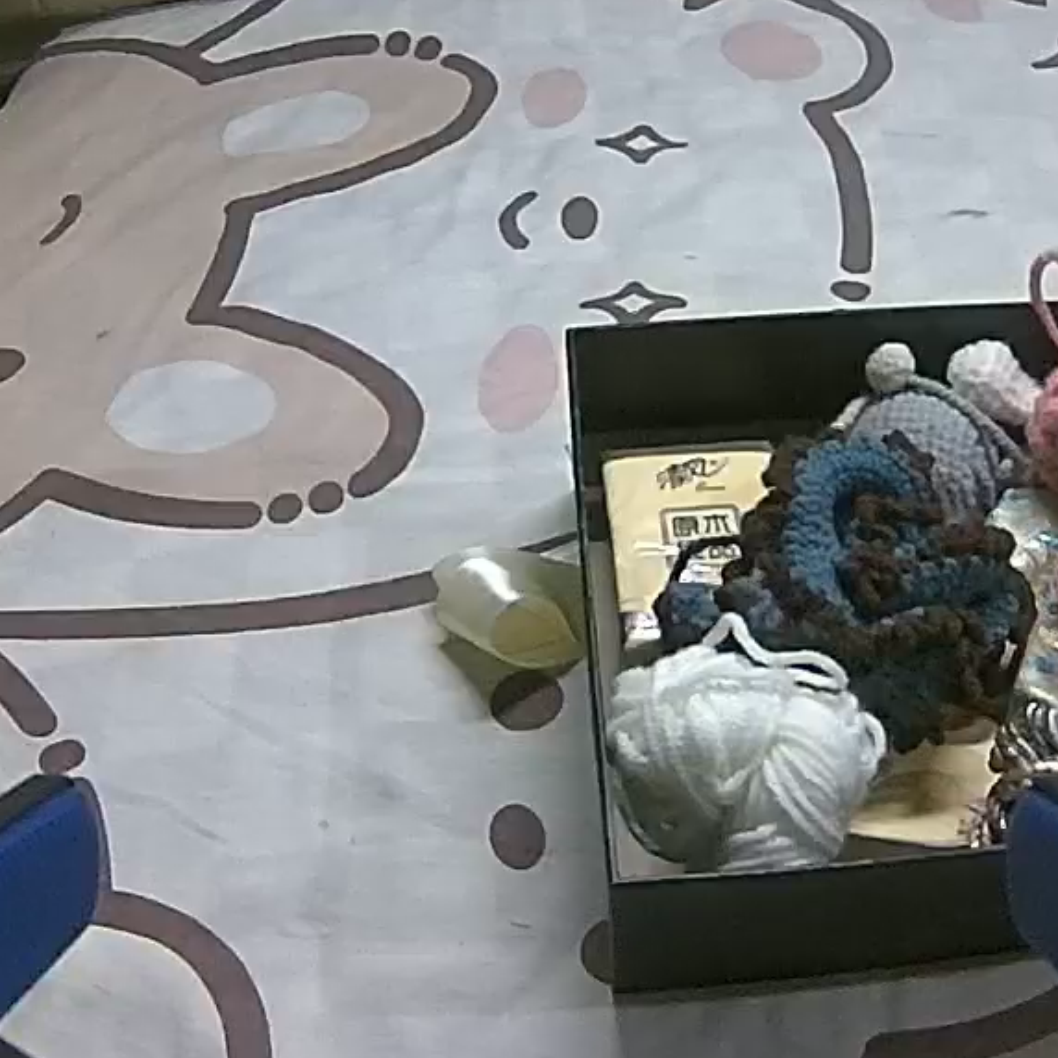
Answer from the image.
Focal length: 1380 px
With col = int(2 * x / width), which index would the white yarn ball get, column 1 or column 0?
Column 1
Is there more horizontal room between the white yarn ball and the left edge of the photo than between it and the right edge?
Yes
